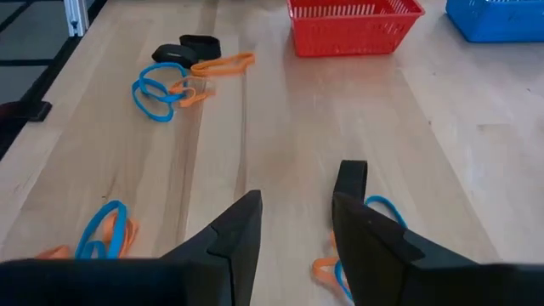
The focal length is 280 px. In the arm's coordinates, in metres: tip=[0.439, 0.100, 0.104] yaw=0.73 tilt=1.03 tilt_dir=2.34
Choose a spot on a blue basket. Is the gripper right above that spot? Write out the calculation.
Blue basket: pixel (495, 20)
Where the gripper would land: (299, 277)
Error right in the picture ≈ 0.259 m
Error up in the picture ≈ 0.289 m
Picture right, in the arm's axes = (cos(yaw), sin(yaw)) = (cos(0.73), sin(0.73)) = (0.745, 0.667)
Picture up, in the arm's axes = (-sin(yaw), cos(yaw)) = (-0.667, 0.745)
Move = error right × picture right + error up × picture up = 0.259 × (0.745, 0.667) + 0.289 × (-0.667, 0.745) = (0.000, 0.388) m
Goal = tip + move = (0.439, 0.100) + (0.000, 0.388) = (0.439, 0.488) m
Distance to move = √(0.000² + 0.388²) = 0.388 m
Lined up (within 0.02 m)? 0.388 ≥ 0.02, so no
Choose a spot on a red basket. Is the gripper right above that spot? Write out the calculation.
Red basket: pixel (341, 26)
Where the gripper would land: (299, 277)
Error right in the picture ≈ 0.060 m
Error up in the picture ≈ 0.255 m
Picture right, in the arm's axes = (cos(yaw), sin(yaw)) = (cos(0.73), sin(0.73)) = (0.745, 0.667)
Picture up, in the arm's axes = (-sin(yaw), cos(yaw)) = (-0.667, 0.745)
Move = error right × picture right + error up × picture up = 0.060 × (0.745, 0.667) + 0.255 × (-0.667, 0.745) = (-0.125, 0.230) m
Goal = tip + move = (0.439, 0.100) + (-0.125, 0.230) = (0.314, 0.330) m
Distance to move = √((-0.125)² + 0.230²) = 0.262 m
Lined up (within 0.02 m)? 0.262 ≥ 0.02, so no
